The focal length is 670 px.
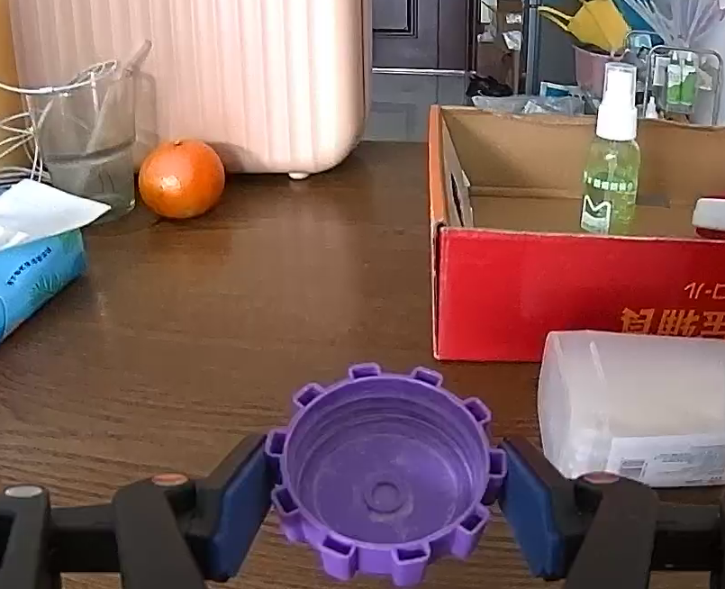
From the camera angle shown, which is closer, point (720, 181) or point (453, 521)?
point (453, 521)

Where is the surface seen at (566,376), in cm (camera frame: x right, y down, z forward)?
(7.6, 3.1, 24.3)

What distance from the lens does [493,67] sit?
4.055m

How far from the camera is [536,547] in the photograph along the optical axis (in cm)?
10.7

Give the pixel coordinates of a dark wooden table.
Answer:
(231, 315)

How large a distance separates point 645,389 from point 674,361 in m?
0.024

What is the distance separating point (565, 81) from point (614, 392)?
288.9cm

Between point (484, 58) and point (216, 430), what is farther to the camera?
point (484, 58)

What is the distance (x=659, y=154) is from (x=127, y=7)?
432mm

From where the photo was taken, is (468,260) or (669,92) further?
(669,92)

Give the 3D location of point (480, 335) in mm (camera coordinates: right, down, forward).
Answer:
(55, 19, 312)

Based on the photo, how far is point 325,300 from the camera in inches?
14.86

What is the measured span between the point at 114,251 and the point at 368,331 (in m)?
0.203

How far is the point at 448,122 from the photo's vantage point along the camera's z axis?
1.597 ft

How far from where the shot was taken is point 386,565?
0.127m

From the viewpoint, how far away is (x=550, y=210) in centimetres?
48.1

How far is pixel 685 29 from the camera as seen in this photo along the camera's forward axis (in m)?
2.142

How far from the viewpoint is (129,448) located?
10.75 inches
